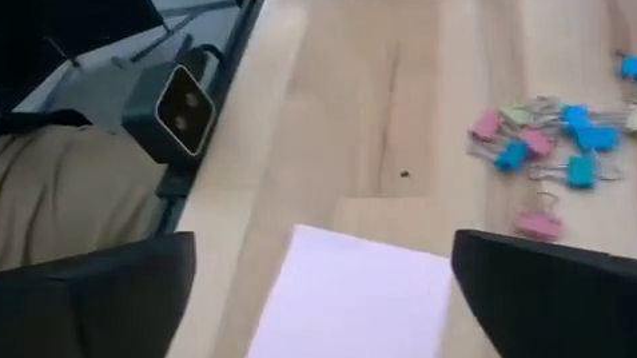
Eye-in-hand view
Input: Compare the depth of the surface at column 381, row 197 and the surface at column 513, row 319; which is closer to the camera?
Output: the surface at column 513, row 319
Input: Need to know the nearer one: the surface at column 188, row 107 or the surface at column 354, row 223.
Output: the surface at column 354, row 223
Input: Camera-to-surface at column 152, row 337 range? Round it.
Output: roughly 9 centimeters
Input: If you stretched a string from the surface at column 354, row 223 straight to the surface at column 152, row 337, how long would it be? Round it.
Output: roughly 14 centimeters
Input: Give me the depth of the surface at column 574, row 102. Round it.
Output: roughly 22 centimeters
